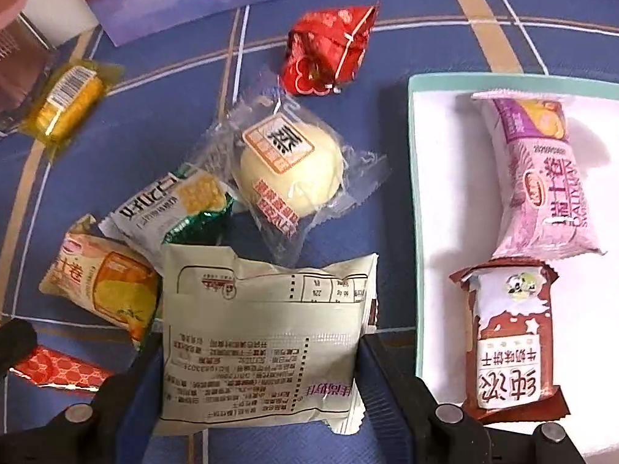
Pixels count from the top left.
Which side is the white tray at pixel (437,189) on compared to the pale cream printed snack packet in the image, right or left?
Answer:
Right
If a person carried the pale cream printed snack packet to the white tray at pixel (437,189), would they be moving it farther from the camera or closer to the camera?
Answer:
Farther
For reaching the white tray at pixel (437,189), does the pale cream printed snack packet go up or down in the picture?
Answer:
Up
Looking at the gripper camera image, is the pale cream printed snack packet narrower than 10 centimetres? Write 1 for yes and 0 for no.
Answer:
1
